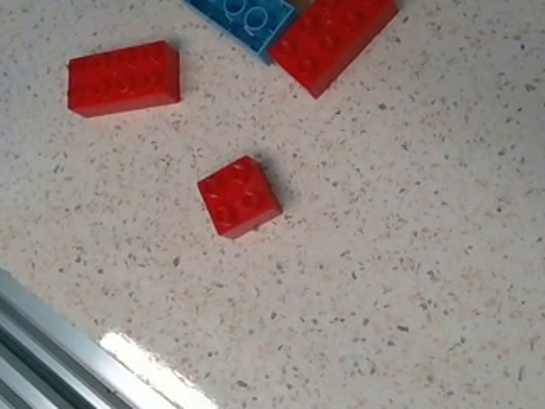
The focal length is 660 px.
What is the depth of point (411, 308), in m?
0.313
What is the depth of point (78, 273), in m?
0.378
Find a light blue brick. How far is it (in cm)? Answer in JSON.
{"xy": [243, 7], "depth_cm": 35.3}
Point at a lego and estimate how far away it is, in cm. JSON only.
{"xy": [355, 7], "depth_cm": 33.5}
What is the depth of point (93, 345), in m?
0.367
